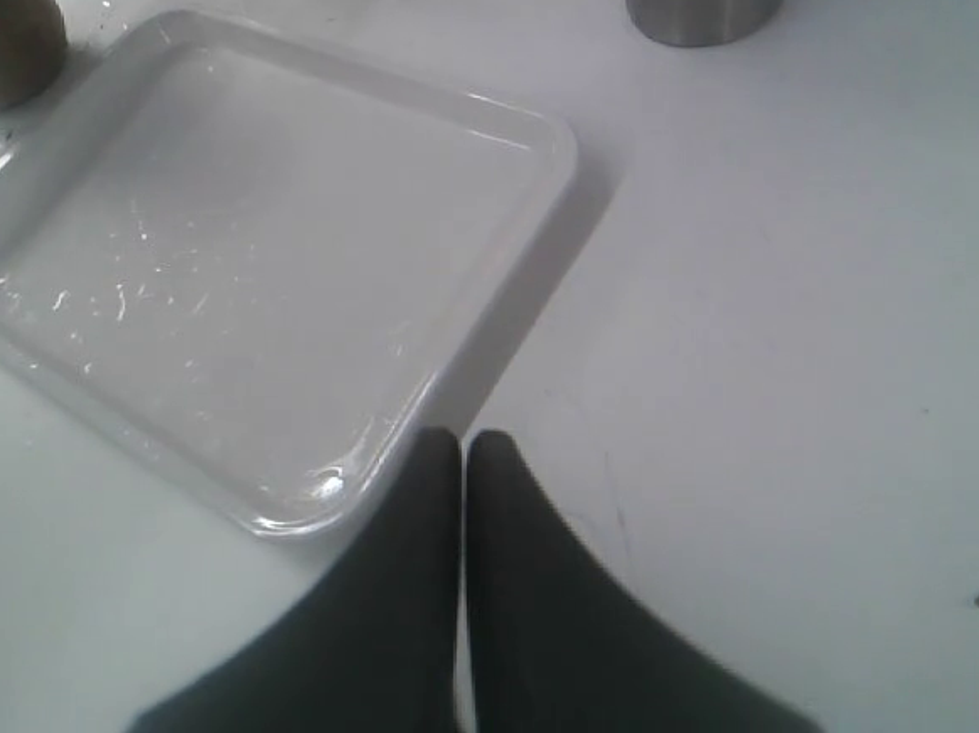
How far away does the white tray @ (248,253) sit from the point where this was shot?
32.5 cm or so.
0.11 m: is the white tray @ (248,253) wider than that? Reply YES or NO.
YES
